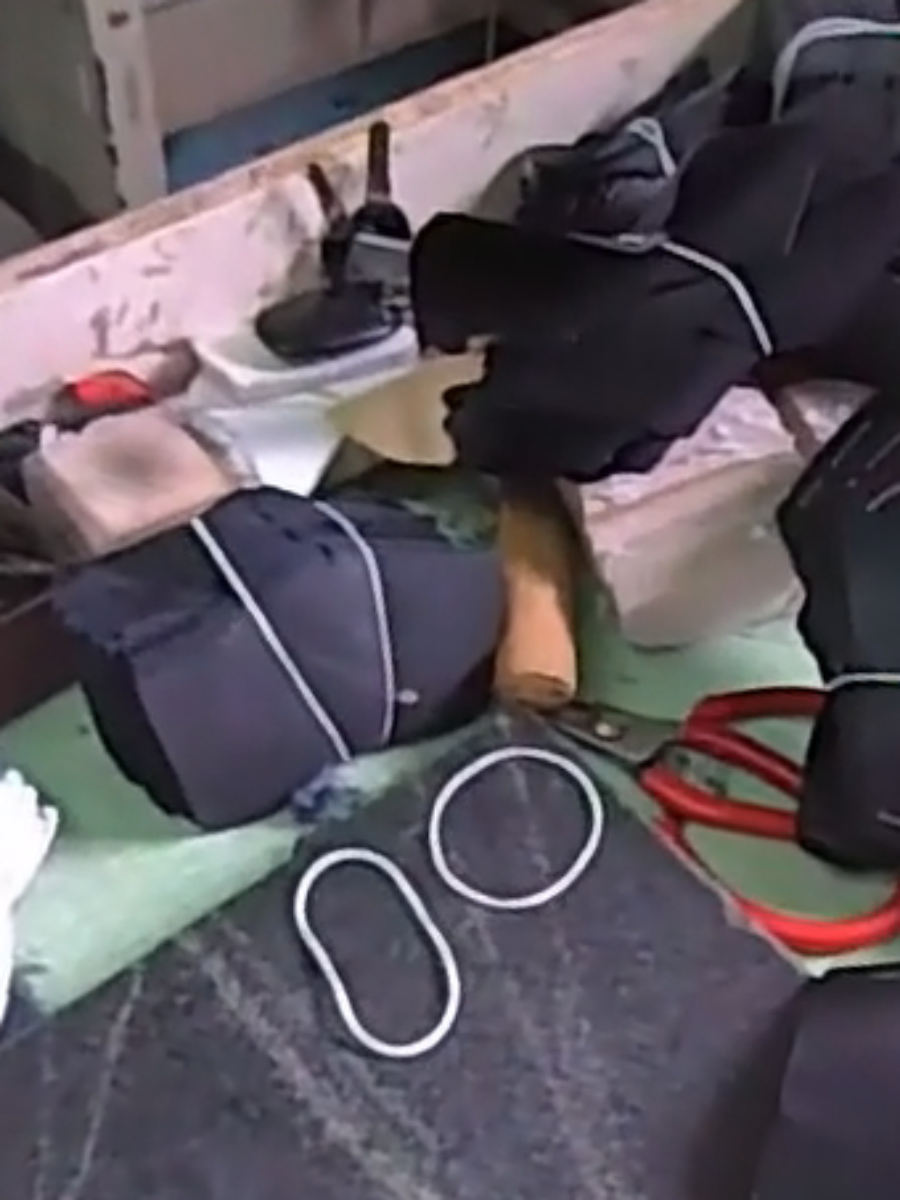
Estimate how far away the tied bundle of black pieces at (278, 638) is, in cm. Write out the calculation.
Edge pixels: (98, 738), (494, 552)
True span ≈ 14.1 cm
Span in pixels = sqrt((494 - 98)^2 + (738 - 552)^2) = 438 px
Focal length ≈ 1650 px
Depth = focal length * true span / span in pixels = 1650 * 14.1 / 438 = 53.1 cm
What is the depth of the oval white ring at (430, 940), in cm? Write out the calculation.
Edge pixels: (328, 850), (429, 1053)
True span ≈ 6.5 cm
Span in pixels = sqrt((429 - 328)^2 + (1053 - 850)^2) = 227 px
Depth = focal length * true span / span in pixels = 1650 * 6.5 / 227 = 47.2 cm
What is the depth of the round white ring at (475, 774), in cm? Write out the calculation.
Edge pixels: (425, 827), (605, 827)
True span ≈ 5.6 cm
Span in pixels = 605 - 425 = 180 px
Depth = focal length * true span / span in pixels = 1650 * 5.6 / 180 = 51.3 cm
